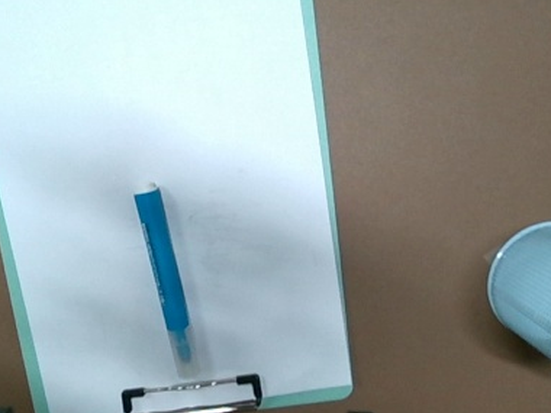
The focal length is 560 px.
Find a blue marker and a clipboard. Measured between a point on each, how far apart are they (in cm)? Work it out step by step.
Blue marker: at (150, 205), depth ≈ 35.1 cm
Clipboard: at (152, 63), depth ≈ 35.1 cm
Gap across the image ≈ 8.9 cm
Depth gap = 35.1 - 35.1 = 0.0 cm
Total distance = sqrt(gap across the image^2 + depth gap^2) = sqrt(8.9^2 + 0.0^2) = 8.9 cm
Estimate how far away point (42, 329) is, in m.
0.38
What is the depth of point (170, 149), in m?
0.36
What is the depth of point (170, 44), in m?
0.35
